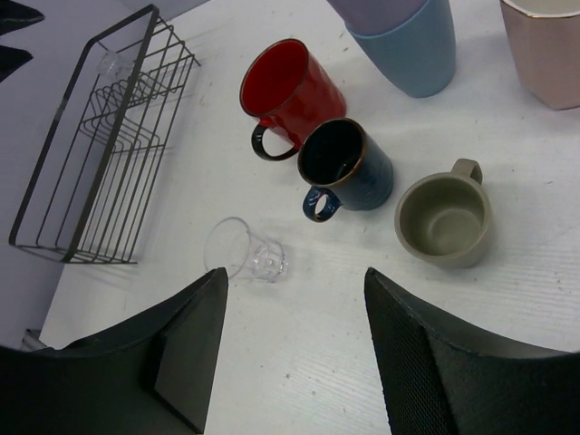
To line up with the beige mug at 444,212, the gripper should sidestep right.
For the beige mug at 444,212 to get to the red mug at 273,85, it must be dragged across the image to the left.
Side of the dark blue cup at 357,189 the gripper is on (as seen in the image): left
